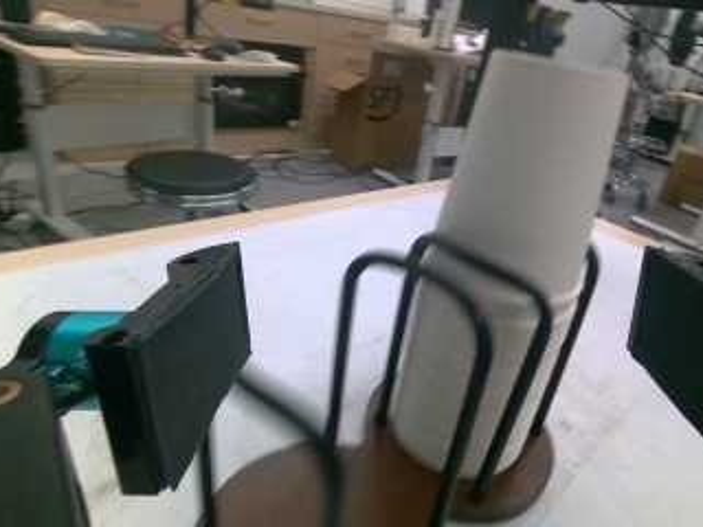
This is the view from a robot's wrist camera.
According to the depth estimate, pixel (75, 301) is 1.2 ft from the camera.
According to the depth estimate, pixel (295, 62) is 9.0 ft from the camera.
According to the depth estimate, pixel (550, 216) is 0.6 ft from the camera.
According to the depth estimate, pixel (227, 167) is 4.3 ft from the camera.
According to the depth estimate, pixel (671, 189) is 9.9 ft from the camera.
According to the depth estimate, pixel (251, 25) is 8.3 ft from the camera.
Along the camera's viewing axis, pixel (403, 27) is 7.9 ft out.
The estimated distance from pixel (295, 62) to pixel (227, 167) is 5.6 ft.
